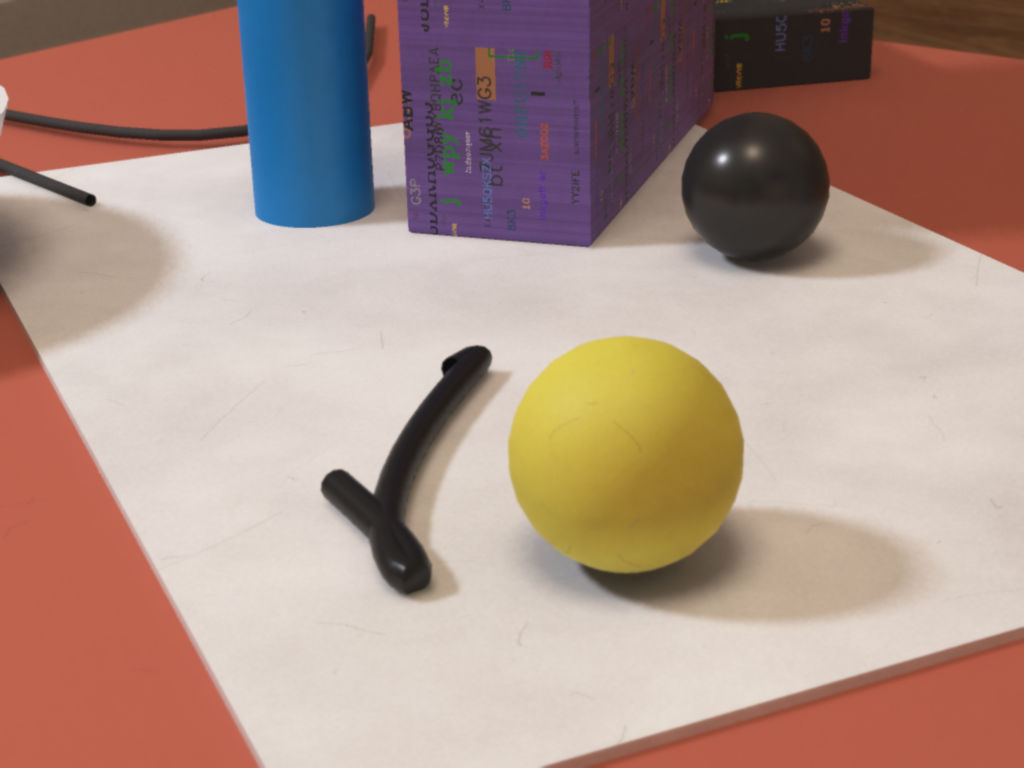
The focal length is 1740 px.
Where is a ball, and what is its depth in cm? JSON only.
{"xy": [626, 454], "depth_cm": 29.6}
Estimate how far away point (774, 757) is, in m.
0.271
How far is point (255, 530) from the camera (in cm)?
33.9
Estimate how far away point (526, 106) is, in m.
0.479
